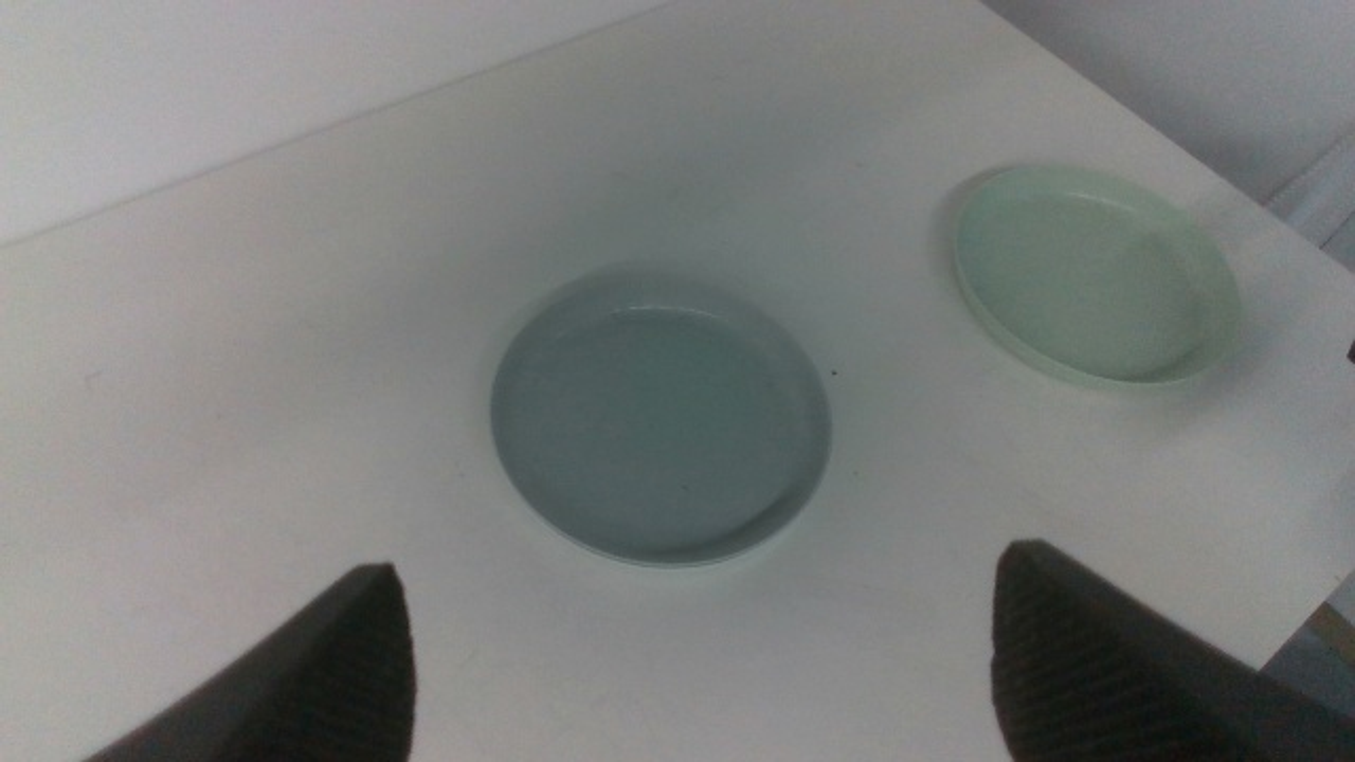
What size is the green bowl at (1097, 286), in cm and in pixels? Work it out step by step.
Actual span ≈ 17.8 cm
Edges: (960, 275), (1233, 275)
Span in pixels = 1233 - 960 = 273 px
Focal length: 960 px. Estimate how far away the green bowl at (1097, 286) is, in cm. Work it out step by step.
Depth = focal length * actual span / span in pixels = 960 * 17.8 / 273 = 62.6 cm
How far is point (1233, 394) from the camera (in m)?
0.59
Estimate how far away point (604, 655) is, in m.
0.47
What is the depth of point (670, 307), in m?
0.60
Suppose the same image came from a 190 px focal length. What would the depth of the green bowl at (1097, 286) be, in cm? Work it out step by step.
Depth = focal length * actual span / span in pixels = 190 * 17.8 / 273 = 12.4 cm
